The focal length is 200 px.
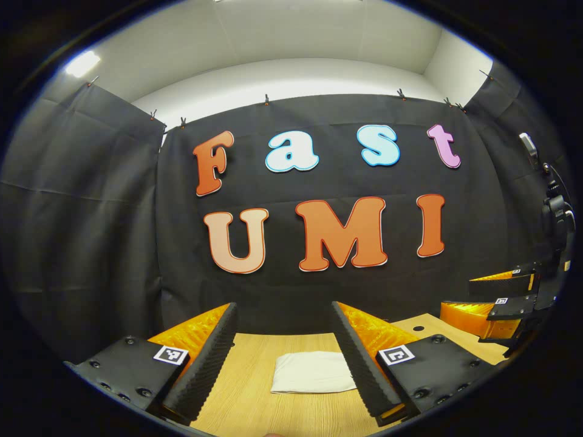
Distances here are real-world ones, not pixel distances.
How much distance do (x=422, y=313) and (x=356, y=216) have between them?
72.0cm

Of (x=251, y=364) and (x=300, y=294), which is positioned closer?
(x=251, y=364)

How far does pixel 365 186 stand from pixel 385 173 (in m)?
0.13

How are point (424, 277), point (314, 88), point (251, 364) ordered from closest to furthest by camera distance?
point (251, 364), point (424, 277), point (314, 88)

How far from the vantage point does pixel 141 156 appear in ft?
2.67

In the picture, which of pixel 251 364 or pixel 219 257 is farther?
pixel 219 257

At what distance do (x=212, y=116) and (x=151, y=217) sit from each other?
0.74 meters

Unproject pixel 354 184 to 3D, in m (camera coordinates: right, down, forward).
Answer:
(0.275, -0.170, 0.804)

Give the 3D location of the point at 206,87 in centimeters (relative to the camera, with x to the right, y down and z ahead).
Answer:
(-58.8, -106.9, 97.7)

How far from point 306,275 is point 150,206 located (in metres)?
0.90

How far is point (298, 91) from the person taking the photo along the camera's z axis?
94.6cm

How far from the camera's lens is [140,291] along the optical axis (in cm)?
65.3

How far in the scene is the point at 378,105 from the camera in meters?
0.84

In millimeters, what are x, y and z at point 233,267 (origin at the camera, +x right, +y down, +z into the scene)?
(-265, 254, 834)

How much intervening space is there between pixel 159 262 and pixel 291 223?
2.390 feet

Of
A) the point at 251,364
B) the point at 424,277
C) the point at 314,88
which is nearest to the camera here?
the point at 251,364

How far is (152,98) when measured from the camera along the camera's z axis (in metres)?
0.99

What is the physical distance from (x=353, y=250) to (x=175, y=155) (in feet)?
3.57

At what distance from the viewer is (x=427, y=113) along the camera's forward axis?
0.81m

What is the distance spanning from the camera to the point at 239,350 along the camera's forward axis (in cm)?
64.3

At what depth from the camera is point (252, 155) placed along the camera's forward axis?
882 millimetres

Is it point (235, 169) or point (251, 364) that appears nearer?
point (251, 364)

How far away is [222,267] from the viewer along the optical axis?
2.740 feet
